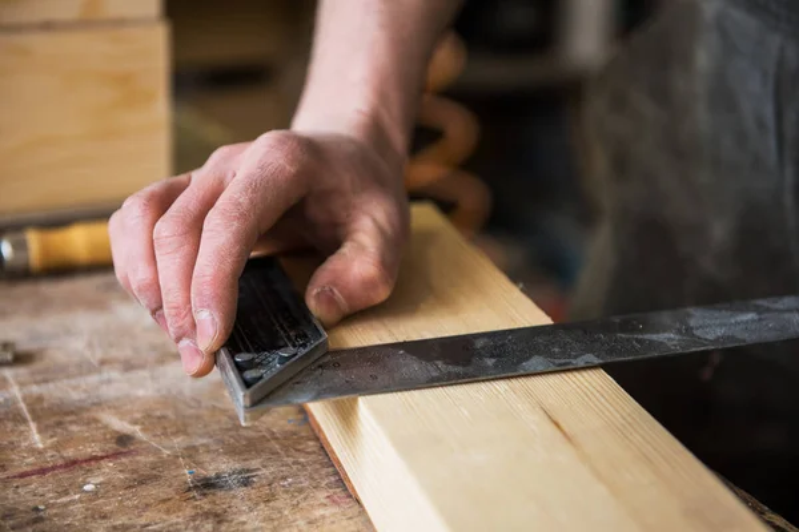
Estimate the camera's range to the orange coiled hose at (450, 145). About 71.7 centimetres
